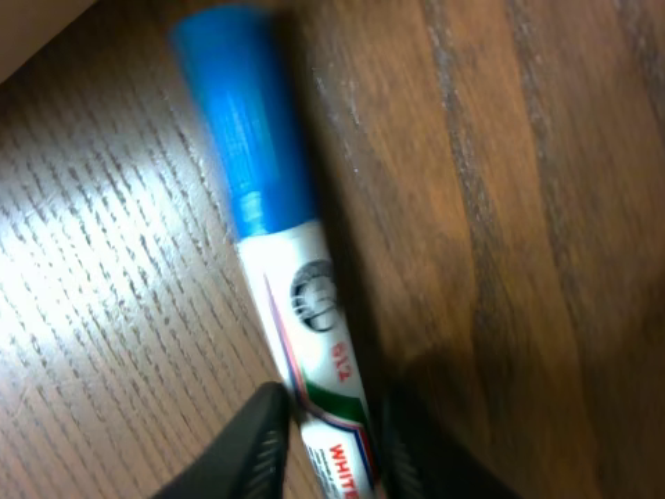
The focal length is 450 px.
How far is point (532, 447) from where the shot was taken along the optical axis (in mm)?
99

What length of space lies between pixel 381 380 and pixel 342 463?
0.019 metres

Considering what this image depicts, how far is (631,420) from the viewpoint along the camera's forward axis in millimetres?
96

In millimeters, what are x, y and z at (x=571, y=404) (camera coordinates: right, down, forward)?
(51, 33, 96)

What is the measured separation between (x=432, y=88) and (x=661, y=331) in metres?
0.068

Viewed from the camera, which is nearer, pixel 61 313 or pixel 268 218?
pixel 268 218

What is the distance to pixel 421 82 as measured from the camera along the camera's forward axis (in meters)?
0.084

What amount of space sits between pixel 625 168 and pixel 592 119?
1.1 centimetres

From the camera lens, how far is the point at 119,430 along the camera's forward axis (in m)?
0.109

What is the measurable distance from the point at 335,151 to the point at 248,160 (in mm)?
19

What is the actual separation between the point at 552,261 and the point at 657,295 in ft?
0.073

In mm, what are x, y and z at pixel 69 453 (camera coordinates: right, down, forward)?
(-66, 51, 112)

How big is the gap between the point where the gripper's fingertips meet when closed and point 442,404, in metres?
0.025

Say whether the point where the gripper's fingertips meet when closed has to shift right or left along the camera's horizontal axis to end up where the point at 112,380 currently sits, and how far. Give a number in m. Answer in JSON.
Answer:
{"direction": "left", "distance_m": 0.052}

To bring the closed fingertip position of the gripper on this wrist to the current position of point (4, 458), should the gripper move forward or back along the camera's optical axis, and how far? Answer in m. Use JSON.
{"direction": "forward", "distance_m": 0.019}

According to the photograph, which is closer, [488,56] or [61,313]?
[488,56]

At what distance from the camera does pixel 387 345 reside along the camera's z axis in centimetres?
9.7

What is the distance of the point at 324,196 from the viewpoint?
9.1 centimetres

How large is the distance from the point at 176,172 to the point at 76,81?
0.027 metres

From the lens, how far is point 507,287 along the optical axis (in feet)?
0.300

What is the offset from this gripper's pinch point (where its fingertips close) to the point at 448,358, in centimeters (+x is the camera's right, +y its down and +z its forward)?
(2.5, -1.1, 0.1)

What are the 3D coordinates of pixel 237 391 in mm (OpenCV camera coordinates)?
(-22, 33, 103)

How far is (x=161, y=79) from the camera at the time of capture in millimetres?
89

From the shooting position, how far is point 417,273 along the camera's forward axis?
9.3 cm
